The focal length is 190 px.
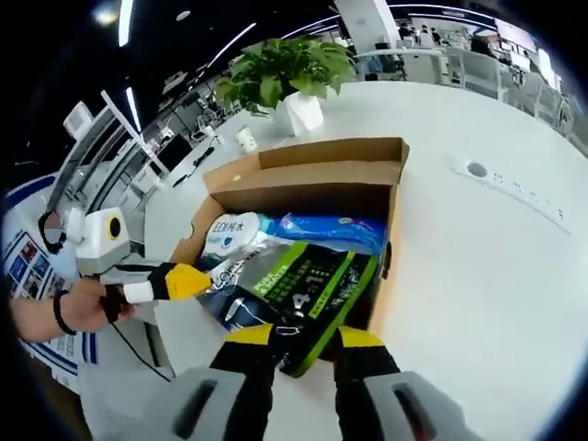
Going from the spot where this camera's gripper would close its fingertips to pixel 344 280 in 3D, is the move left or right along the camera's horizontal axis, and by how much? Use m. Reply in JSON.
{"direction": "right", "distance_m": 0.022}

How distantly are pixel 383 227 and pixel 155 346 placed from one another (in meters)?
1.802

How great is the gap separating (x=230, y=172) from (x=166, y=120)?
6.415 meters

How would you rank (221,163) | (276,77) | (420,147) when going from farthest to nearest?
1. (221,163)
2. (276,77)
3. (420,147)

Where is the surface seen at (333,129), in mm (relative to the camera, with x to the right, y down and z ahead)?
(79, -282, 448)

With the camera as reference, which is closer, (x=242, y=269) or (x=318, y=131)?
(x=242, y=269)

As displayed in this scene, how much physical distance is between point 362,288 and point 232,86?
540mm

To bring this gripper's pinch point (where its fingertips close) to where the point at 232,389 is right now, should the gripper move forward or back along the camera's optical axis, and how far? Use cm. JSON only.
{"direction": "back", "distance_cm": 7.9}

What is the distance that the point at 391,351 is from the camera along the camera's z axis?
15.5 cm

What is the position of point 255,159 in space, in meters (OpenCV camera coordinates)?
(-0.105, -0.168, 0.390)

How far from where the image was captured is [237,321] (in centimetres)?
14.6

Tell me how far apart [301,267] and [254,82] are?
1.514 ft

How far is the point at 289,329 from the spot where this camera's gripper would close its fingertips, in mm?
25

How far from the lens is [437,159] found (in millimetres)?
263

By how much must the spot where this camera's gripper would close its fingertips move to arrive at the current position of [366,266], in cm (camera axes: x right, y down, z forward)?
(4.0, -3.0, 2.6)

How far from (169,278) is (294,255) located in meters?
0.128

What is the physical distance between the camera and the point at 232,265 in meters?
0.201

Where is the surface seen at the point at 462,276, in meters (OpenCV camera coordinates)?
(0.179, 0.045, 0.160)

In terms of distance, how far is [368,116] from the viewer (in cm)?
43.1

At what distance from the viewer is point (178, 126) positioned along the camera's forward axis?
14.185ft

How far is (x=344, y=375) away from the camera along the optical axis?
62 millimetres

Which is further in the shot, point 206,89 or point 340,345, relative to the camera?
point 206,89

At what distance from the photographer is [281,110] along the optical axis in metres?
0.432

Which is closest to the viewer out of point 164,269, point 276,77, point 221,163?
point 164,269

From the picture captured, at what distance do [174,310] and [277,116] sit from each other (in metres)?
0.546

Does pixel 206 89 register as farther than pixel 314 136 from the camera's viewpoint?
Yes

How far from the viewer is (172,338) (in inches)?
10.65
